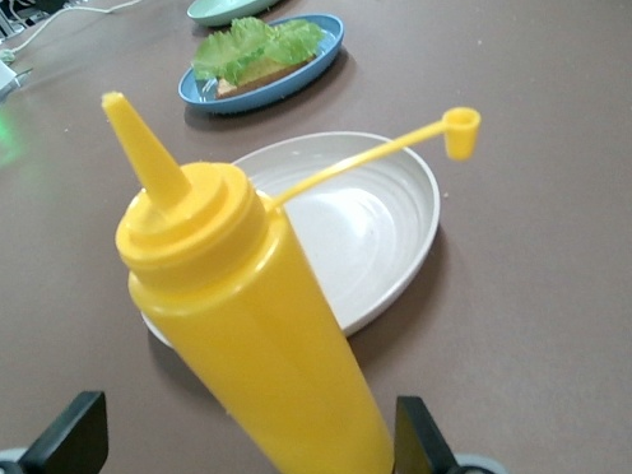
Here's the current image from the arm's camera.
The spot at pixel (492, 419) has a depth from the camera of 21.1 cm.
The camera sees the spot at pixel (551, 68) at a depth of 38.8 cm.
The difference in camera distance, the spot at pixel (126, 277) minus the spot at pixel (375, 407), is 18.2 cm.
